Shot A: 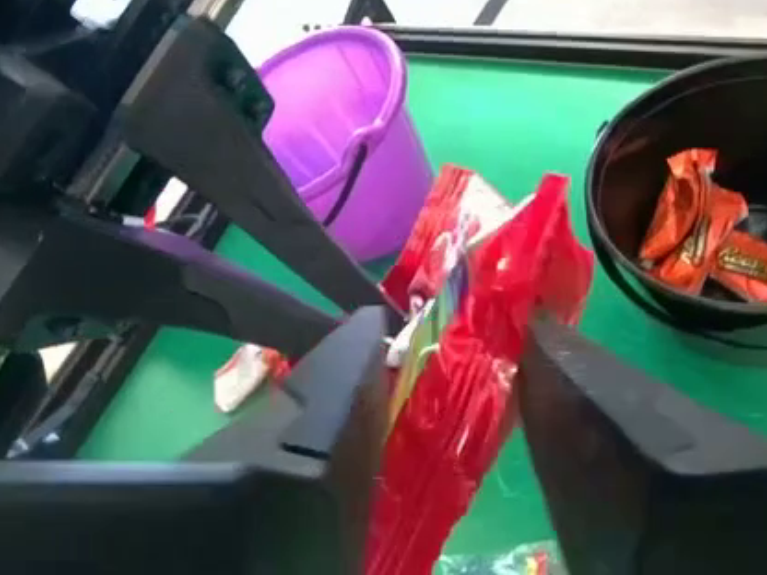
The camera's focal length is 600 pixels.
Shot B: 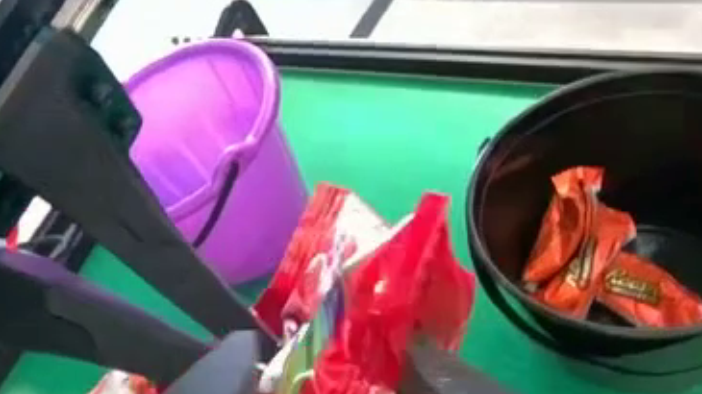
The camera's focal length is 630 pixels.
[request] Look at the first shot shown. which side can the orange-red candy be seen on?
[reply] Right
